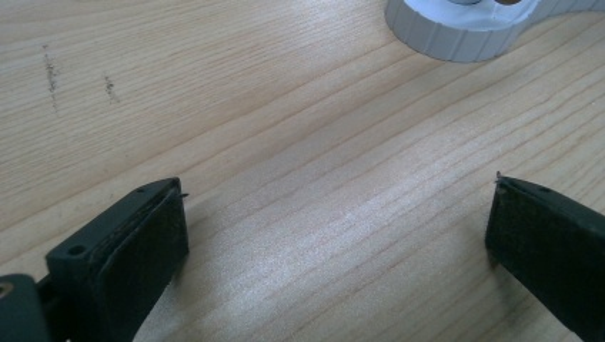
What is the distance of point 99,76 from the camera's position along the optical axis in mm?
127

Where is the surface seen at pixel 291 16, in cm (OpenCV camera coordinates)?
(-0.5, -7.1, 14.2)

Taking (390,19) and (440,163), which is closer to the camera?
(440,163)

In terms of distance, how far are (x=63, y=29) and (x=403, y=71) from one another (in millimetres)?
152

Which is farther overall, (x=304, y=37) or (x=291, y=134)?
(x=304, y=37)

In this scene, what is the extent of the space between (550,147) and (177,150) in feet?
0.44

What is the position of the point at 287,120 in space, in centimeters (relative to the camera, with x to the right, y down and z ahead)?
(-0.6, -1.9, 11.6)

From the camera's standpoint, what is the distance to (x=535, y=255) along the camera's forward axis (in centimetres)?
7.0

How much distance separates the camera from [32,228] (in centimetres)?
9.8

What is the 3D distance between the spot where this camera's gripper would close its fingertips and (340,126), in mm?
25

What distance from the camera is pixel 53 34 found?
0.14 meters

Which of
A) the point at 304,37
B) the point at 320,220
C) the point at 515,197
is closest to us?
the point at 515,197

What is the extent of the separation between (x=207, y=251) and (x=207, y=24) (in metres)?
0.10

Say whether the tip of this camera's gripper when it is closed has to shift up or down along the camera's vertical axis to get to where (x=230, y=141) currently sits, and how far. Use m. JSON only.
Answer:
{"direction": "up", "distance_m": 0.018}

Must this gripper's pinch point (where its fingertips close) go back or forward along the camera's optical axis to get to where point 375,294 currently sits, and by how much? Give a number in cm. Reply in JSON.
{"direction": "back", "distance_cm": 2.5}

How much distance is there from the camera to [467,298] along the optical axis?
87 millimetres

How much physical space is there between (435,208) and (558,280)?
0.124 ft

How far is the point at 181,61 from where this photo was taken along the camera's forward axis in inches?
5.11

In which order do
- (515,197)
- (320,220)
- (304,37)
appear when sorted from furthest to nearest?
(304,37) → (320,220) → (515,197)

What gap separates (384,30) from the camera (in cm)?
13.7

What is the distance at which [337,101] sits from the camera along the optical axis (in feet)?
0.39

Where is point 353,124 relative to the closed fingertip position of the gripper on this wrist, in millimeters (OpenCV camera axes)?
(9, -25, 1)

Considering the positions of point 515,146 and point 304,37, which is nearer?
point 515,146

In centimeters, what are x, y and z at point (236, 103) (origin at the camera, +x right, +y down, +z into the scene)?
(-2.6, -2.6, 12.0)

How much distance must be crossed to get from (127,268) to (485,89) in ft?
0.44

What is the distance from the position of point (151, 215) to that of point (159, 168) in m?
0.04

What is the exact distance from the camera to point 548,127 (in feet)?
0.37
